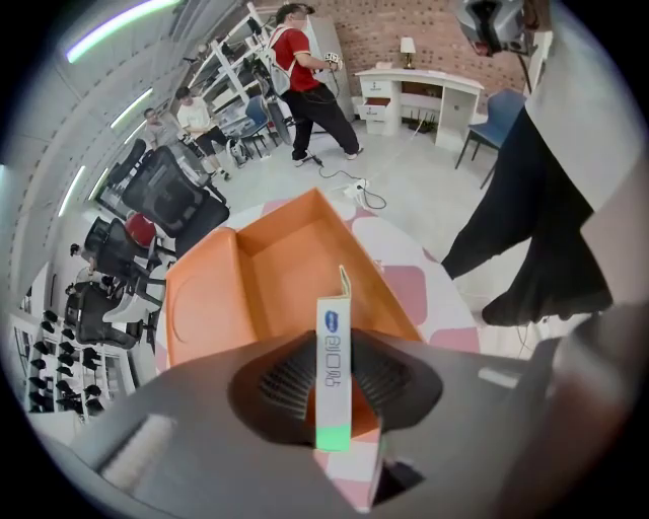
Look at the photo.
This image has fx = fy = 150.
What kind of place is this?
An indoor workspace or lab

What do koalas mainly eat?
Eucalyptus leaves

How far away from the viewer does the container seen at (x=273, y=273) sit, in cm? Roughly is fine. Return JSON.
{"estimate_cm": 20}

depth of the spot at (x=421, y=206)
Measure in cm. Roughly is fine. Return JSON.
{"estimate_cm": 101}

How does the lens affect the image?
It gives a wide fisheye view with curved distortion and dark corners.

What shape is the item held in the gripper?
It is a tall, narrow rectangular box.

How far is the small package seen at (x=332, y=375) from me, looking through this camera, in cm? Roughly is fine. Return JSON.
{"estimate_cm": 11}

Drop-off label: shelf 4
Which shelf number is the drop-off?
Shelf 4

